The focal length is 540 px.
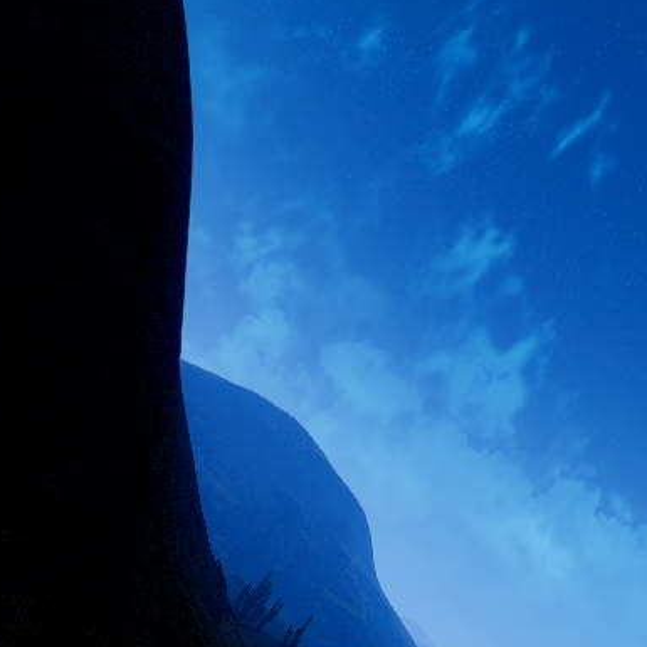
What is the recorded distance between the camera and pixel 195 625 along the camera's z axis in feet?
30.2

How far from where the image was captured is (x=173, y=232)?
10276 mm

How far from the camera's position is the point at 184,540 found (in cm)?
1795

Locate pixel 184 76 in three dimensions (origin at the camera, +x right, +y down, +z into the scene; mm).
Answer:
(-2710, -4921, 12503)

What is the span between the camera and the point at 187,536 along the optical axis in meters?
19.2

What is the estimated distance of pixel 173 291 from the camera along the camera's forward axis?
9816 millimetres

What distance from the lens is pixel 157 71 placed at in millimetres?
11684

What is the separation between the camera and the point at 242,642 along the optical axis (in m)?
24.1

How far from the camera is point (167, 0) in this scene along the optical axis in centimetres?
1239

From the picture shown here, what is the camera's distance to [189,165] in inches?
465
